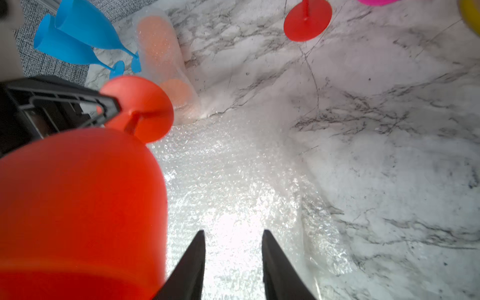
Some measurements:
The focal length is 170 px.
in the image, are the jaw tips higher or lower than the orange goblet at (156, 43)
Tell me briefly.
The jaw tips are lower in the image.
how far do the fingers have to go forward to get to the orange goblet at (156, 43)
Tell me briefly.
It's 13.0 inches.
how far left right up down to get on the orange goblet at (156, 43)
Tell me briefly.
Correction is 6.4 inches left and 4.2 inches up.
